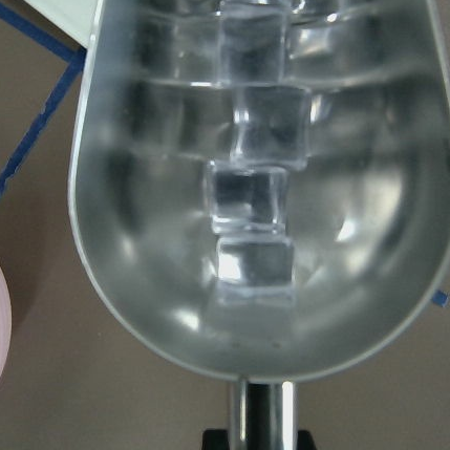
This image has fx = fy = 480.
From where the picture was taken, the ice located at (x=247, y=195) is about 11.8 centimetres away.
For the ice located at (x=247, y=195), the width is 1.9 centimetres.
